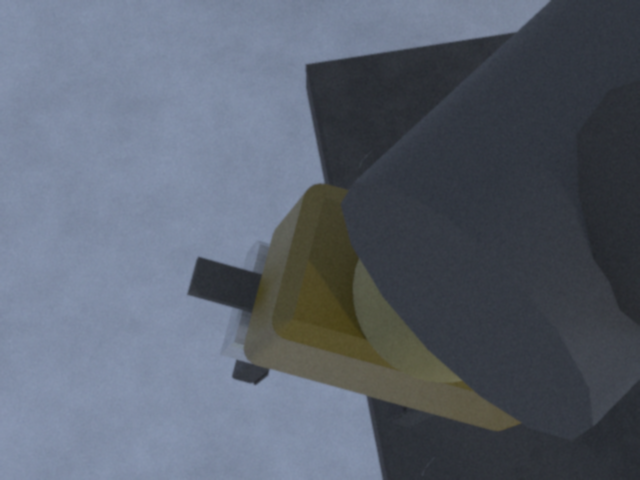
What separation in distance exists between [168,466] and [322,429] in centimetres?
13.8

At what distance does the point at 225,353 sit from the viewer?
0.607 meters

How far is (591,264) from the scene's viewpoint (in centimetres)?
37.5

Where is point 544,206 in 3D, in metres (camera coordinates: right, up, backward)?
(0.038, 0.006, -0.375)

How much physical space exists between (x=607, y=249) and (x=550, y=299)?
0.013 meters

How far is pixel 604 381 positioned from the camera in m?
0.382

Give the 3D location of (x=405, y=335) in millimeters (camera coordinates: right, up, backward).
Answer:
(19, -21, -493)

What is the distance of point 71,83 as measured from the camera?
2094 mm

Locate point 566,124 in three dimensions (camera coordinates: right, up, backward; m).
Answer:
(0.042, 0.020, -0.381)

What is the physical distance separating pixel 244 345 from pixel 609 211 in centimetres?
22.3

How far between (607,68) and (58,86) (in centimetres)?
173.6

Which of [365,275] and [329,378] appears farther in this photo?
[329,378]

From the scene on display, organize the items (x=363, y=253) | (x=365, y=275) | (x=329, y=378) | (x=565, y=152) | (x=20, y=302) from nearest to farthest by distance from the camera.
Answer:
(x=565, y=152), (x=363, y=253), (x=365, y=275), (x=329, y=378), (x=20, y=302)

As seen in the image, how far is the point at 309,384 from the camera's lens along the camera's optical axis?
1965 millimetres

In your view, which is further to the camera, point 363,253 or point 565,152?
point 363,253

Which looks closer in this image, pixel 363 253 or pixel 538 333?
pixel 538 333

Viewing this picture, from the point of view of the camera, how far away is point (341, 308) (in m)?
0.528

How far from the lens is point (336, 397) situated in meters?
1.960

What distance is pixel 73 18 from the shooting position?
2124 millimetres

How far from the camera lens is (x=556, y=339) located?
375mm

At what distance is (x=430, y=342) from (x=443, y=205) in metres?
0.055

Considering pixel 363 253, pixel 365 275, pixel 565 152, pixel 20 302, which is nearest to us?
pixel 565 152

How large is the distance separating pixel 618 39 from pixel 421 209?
0.155 feet
